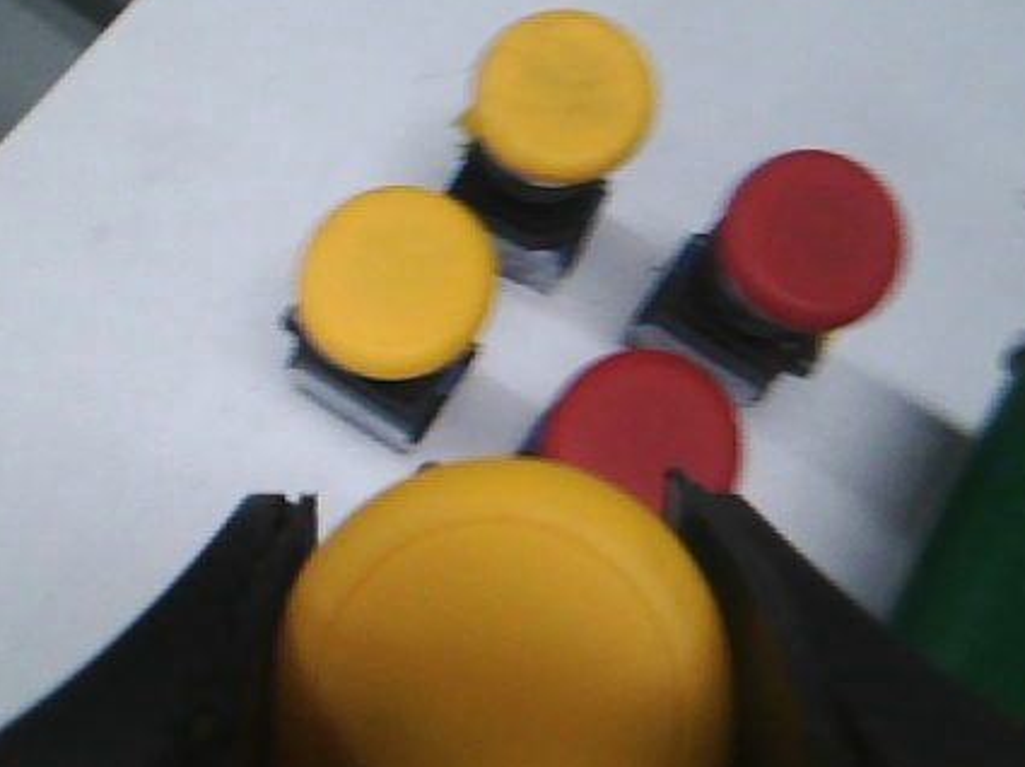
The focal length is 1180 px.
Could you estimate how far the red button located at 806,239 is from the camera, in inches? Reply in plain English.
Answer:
In this image, the depth of the red button located at 806,239 is roughly 9.2 in.
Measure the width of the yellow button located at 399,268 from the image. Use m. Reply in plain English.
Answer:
The yellow button located at 399,268 is approximately 0.036 m in width.
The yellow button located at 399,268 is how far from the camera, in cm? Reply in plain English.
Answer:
Measured from the camera, the yellow button located at 399,268 is 22.2 cm away.
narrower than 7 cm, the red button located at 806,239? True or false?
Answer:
true
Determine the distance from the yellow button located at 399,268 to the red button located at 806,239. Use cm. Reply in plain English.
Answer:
Between the yellow button located at 399,268 and the red button located at 806,239, the distance is 8.0 cm.
